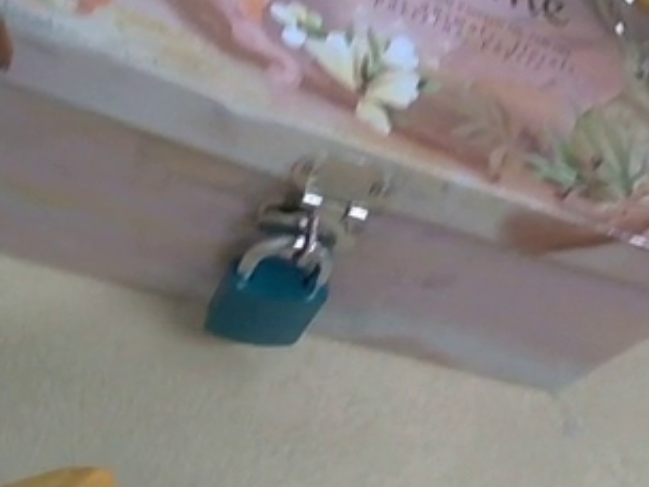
Of the point at (342, 236) and the point at (289, 438), the one sitting further away is the point at (289, 438).
The estimated depth of the point at (97, 133) from the camera is 17.1cm.
The distance between the lens and the small blue-teal padlock at (267, 295) is 20.5cm.
Between the point at (242, 344) and the point at (291, 77), the one lying at greater depth is the point at (242, 344).
The estimated depth of the point at (73, 203) from the camera is 19.6cm.
As far as I can tell, the point at (336, 451) is 22.9cm from the camera.
The point at (242, 344) and the point at (342, 236) are 5.7cm apart.
